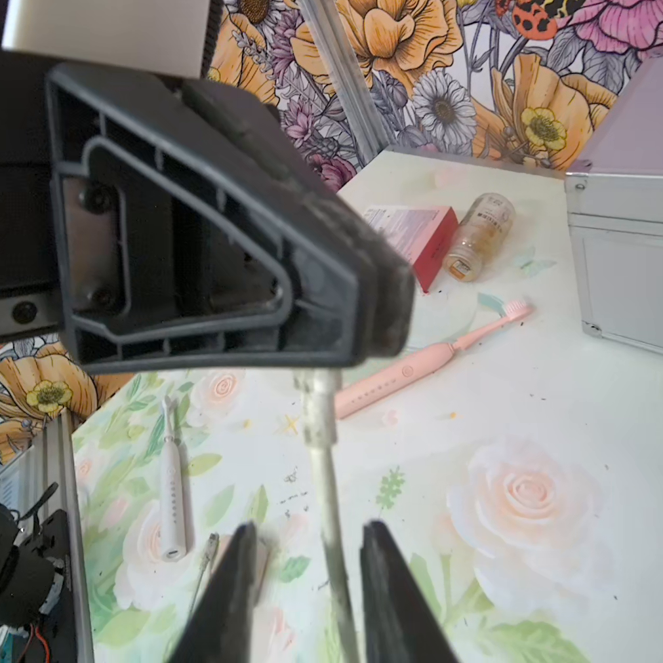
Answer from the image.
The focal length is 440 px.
Would pulling the white toothbrush at (174, 551) toward the pink toothbrush at (419, 364) mean dragging it to the left in the image?

No

Which of the two gets the larger horizontal pixel coordinate, the white toothbrush at (174, 551) or the pink toothbrush at (419, 364)?

The pink toothbrush

